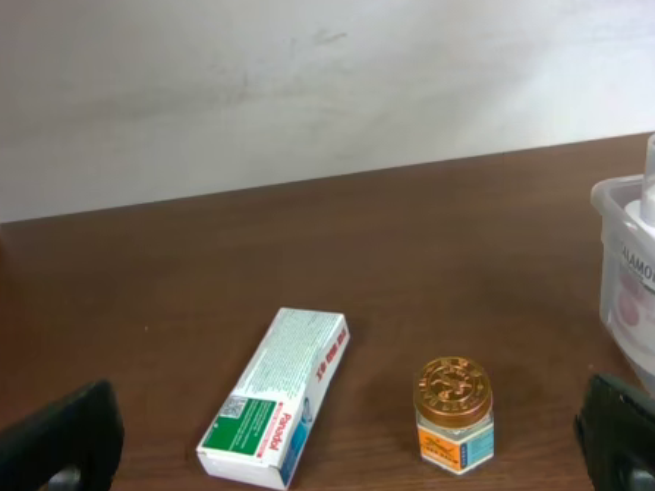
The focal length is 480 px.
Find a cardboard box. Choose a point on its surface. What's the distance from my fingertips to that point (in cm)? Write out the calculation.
Where the fingertips would meet: pixel (351, 402), depth ≈ 9.5 cm
Cardboard box: pixel (276, 399), depth ≈ 27.4 cm
Ahead = object depth - fingertip depth = 27.4 - 9.5 = 17.9 cm
Right of the fingertips ≈ -4.5 cm
Down from the fingertips ≈ 6.1 cm
Distance = sqrt(ahead^2 + right^2 + down^2) = sqrt(17.9^2 + (-4.5)^2 + 6.1^2) = 19.4 cm
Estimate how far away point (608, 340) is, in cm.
31.5
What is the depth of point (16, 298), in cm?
48.9
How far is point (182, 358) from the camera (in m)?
0.37
